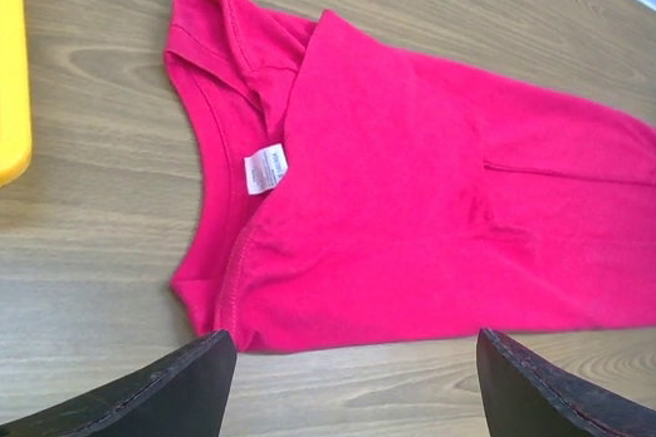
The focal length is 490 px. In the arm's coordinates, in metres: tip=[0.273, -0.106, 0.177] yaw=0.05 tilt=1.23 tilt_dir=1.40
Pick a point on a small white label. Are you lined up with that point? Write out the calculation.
Small white label: at (265, 166)
Going straight down, the gripper lands at: (215, 381)
Error right in the image ~ 0.016 m
Error up in the image ~ 0.133 m
Image right, in the arm's axes = (cos(yaw), sin(yaw)) = (cos(0.05), sin(0.05)) = (0.999, 0.050)
Image up, in the arm's axes = (-sin(yaw), cos(yaw)) = (-0.050, 0.999)
Move = error right * image right + error up * image up = 0.016 * (0.999, 0.050) + 0.133 * (-0.050, 0.999) = (0.009, 0.134) m
Target = tip + move = (0.273, -0.106) + (0.009, 0.134) = (0.282, 0.028) m
Distance to move = sqrt(0.009**2 + 0.134**2) = 0.134 m
Lined up (within 0.02 m)? 0.134 >= 0.02, so no
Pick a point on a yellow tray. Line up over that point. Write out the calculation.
Yellow tray: at (0, 141)
Going straight down, the gripper lands at: (215, 381)
Error right in the image ~ -0.112 m
Error up in the image ~ 0.089 m
Image right, in the arm's axes = (cos(yaw), sin(yaw)) = (cos(0.05), sin(0.05)) = (0.999, 0.050)
Image up, in the arm's axes = (-sin(yaw), cos(yaw)) = (-0.050, 0.999)
Move = error right * image right + error up * image up = -0.112 * (0.999, 0.050) + 0.089 * (-0.050, 0.999) = (-0.116, 0.083) m
Target = tip + move = (0.273, -0.106) + (-0.116, 0.083) = (0.157, -0.023) m
Distance to move = sqrt((-0.116)**2 + 0.083**2) = 0.143 m
Lined up to begin with (within 0.02 m)? 0.143 >= 0.02, so no
